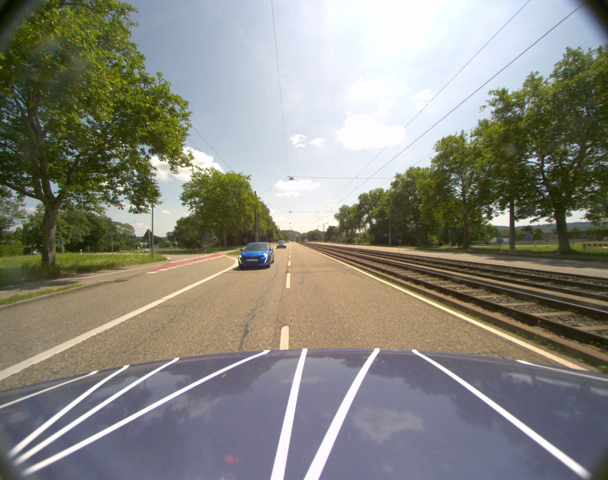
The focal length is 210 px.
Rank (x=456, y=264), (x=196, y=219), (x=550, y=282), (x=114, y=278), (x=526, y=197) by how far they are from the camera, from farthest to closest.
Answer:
(x=196, y=219), (x=526, y=197), (x=456, y=264), (x=114, y=278), (x=550, y=282)

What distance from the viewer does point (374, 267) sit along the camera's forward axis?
45.9 ft

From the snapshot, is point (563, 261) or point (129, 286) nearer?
point (129, 286)

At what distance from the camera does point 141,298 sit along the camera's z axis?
6.49 m

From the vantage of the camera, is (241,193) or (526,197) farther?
(241,193)

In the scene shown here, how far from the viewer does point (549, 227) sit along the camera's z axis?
23.1 metres

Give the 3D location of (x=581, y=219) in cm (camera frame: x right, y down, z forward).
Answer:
(2541, -210, 1962)

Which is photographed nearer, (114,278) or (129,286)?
(129,286)

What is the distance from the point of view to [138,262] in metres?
17.0

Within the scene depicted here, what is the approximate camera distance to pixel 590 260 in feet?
53.5

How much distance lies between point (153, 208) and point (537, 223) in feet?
114

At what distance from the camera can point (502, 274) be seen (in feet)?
32.1

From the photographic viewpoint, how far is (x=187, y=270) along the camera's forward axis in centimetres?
1295

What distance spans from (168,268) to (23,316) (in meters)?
9.09

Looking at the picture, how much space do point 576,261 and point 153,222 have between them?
107 ft

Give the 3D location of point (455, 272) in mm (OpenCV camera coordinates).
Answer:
(8058, 1596, 11422)

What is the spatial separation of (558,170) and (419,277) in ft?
62.0

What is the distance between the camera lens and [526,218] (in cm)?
1972

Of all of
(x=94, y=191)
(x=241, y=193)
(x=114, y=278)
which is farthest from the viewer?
(x=241, y=193)

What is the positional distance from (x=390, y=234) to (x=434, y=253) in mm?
29377

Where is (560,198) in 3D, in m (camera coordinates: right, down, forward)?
(21.11, -3.61, 17.62)

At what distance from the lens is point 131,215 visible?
15.1m

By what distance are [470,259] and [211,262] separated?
70.6 feet
